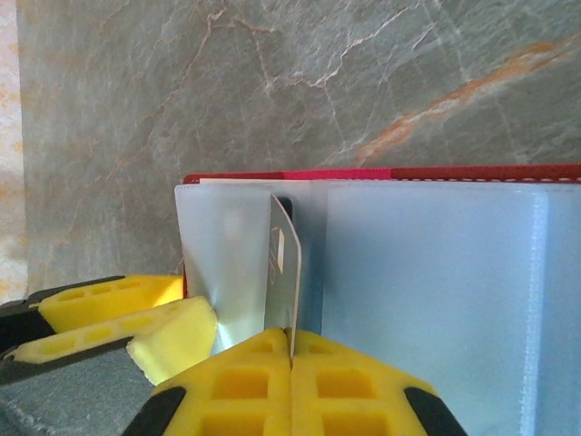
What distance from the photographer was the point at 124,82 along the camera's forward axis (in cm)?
22.5

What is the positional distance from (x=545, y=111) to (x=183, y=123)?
5.91 inches

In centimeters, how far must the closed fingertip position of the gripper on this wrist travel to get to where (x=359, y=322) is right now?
1.9

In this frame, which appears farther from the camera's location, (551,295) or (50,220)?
(50,220)

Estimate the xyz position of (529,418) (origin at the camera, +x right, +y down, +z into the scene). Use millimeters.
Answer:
(46, 40, 69)

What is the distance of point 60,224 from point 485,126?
0.383 m

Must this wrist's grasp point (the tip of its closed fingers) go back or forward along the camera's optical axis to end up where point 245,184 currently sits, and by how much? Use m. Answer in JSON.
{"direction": "forward", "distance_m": 0.033}

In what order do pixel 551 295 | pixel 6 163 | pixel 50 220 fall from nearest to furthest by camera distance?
1. pixel 551 295
2. pixel 50 220
3. pixel 6 163

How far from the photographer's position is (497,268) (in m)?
0.071

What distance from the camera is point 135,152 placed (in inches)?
8.54

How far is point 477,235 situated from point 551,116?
29 mm

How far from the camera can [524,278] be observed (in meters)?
0.068

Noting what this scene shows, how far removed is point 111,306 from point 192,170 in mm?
71

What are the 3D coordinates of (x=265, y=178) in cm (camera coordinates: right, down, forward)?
(-1.1, -1.4, 13.5)

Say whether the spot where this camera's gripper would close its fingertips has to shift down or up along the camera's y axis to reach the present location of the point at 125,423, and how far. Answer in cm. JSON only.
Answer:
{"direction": "down", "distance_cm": 2.9}

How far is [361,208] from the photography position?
0.307ft

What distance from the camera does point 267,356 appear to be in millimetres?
76

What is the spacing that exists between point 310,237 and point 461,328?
0.049 metres

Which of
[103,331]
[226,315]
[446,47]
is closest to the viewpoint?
[446,47]

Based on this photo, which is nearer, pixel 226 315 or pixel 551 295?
pixel 551 295

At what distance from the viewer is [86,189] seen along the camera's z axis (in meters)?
0.286

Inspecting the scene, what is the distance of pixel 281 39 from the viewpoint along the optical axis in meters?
0.127

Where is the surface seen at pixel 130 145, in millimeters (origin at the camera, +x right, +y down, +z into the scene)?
(-103, -44, 222)

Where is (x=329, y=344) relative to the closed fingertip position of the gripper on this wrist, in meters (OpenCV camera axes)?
(0.008, -0.005, -0.012)

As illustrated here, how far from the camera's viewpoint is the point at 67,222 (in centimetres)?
32.9

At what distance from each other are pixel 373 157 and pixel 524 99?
0.039m

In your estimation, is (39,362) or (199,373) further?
(39,362)
